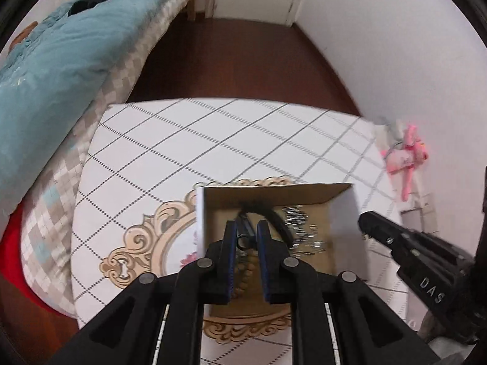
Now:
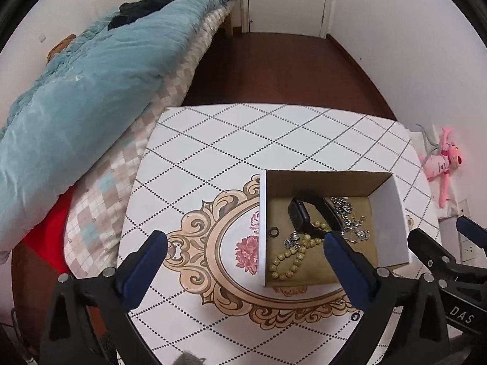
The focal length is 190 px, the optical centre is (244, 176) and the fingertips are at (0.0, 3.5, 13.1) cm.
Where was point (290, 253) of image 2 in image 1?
[238, 270]
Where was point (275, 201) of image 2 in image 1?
[220, 212]
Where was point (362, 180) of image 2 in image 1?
[317, 190]
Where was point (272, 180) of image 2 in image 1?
[211, 196]
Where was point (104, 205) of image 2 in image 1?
[51, 221]
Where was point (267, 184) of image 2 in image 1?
[205, 201]
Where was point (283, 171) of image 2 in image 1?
[223, 188]
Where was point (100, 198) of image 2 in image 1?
[46, 214]
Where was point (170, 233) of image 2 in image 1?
[115, 250]
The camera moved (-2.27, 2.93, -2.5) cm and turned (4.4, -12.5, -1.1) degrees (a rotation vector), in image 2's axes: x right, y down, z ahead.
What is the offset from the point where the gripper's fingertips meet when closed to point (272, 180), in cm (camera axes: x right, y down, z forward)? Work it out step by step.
Same point in image 1: (211, 196)
Lens distortion: small
Without the rotation = (211, 196) rotated by (-4.4, 12.5, 1.1) degrees = (252, 210)
Parallax in y = 210 − 180 = 30 px
Pixels from centre = 210 − 176 = 34 px
Depth = (focal length × move down − pixels from centre × move ahead) ÷ parallax = (190 × 2.93 − 34 × (-2.5)) ÷ 30 = (556.7 − (-85)) ÷ 30 = 641.7 ÷ 30 = 21.4 cm
Right of the camera = (x − centre x) × depth ÷ focal length = (272 − 244) × 21.4 ÷ 190 = 3.2 cm
Down from the camera = (y − centre y) × depth ÷ focal length = (180 − 176) × 21.4 ÷ 190 = 0.5 cm
From the fingertips = (right, down, depth) − fingertips = (3.2, 0.5, 21.4) − (0.0, 3.5, 13.1) = (3.2, -3.0, 8.3) cm
Is that point where the fingertips would close? no
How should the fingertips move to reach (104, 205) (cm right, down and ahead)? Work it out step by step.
Same point in image 1: (51, 221)
Lens distortion: too large to triangulate
Depth ≈ 23.7 cm
Right of the camera ≈ -22.2 cm
Down from the camera ≈ 4.7 cm
From the fingertips = (right, down, depth) − fingertips = (-22.2, 4.7, 23.7) − (0.0, 3.5, 13.1) = (-22.2, 1.2, 10.6) cm
Is that point where the fingertips would close? no
